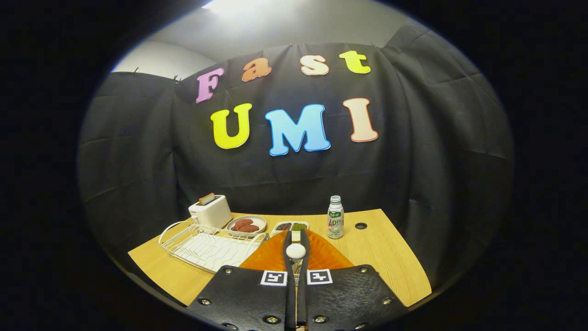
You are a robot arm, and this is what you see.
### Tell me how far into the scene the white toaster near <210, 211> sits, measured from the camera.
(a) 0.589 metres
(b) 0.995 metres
a

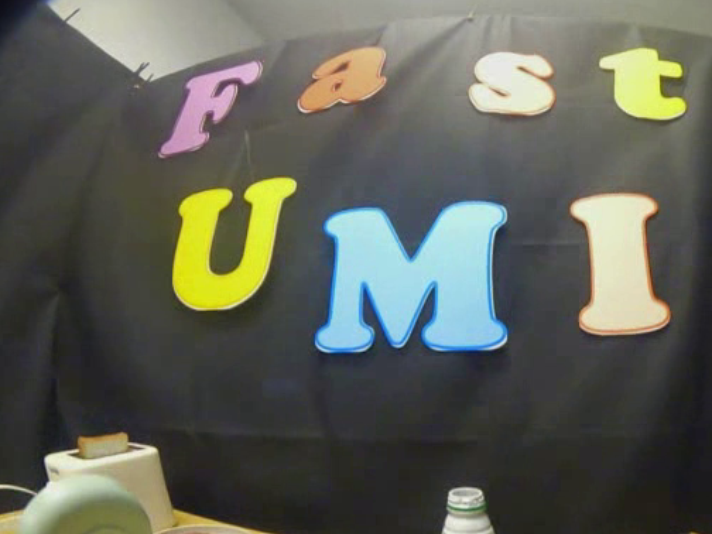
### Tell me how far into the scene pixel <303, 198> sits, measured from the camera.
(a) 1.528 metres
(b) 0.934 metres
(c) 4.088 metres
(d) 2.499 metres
b

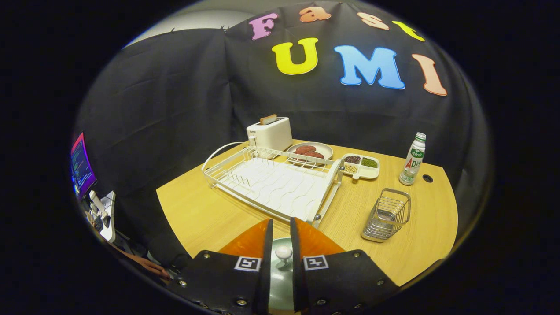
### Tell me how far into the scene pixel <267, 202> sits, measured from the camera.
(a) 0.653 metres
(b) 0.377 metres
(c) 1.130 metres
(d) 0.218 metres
b

